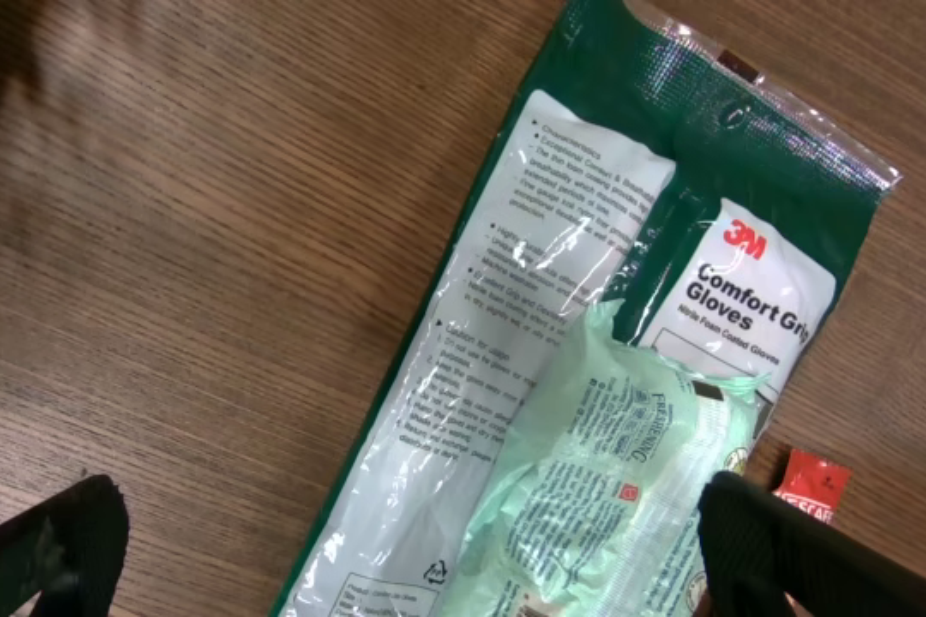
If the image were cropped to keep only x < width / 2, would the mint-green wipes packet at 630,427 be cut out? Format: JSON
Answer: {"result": "yes"}
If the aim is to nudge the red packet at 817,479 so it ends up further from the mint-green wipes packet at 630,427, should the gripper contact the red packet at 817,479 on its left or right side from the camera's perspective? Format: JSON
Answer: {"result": "left"}
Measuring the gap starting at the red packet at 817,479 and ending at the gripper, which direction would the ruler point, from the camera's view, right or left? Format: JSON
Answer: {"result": "left"}
